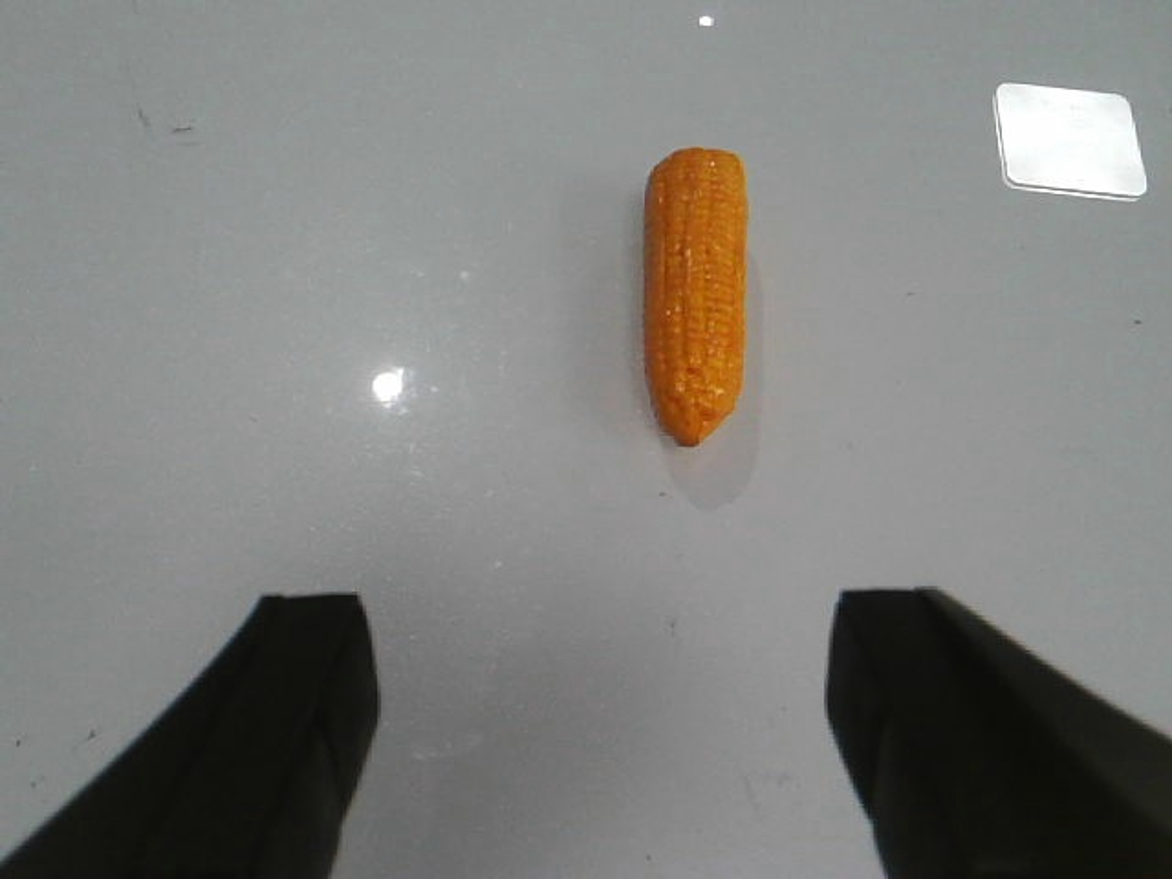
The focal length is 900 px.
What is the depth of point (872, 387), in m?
0.377
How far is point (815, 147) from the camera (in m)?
0.444
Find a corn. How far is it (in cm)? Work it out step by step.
Location: (698, 202)
Edges: (645, 297), (744, 297)
Span in pixels = 744 - 645 = 99 px
Actual span: about 3.9 cm
Depth = focal length * actual span / span in pixels = 900 * 3.9 / 99 = 35.5 cm
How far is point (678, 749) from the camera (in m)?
0.305
